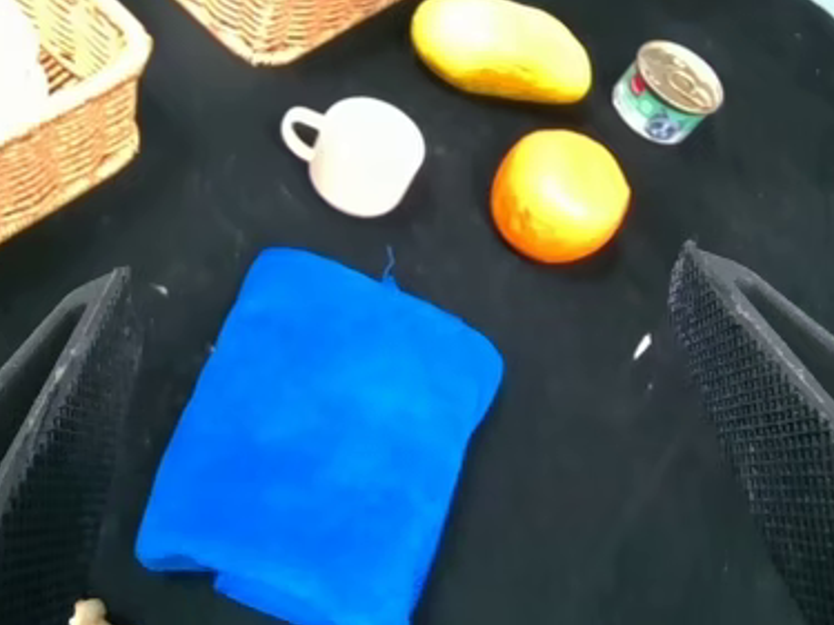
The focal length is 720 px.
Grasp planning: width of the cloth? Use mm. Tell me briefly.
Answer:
Probably around 115 millimetres.
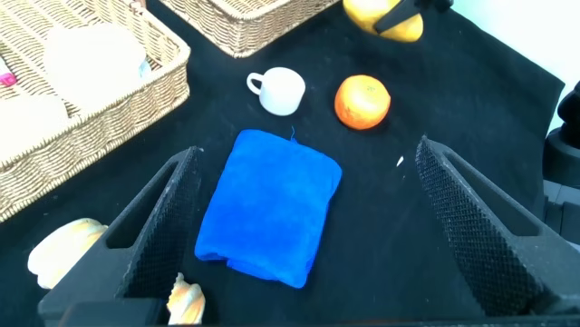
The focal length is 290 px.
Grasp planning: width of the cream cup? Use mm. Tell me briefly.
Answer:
Probably around 62 millimetres.
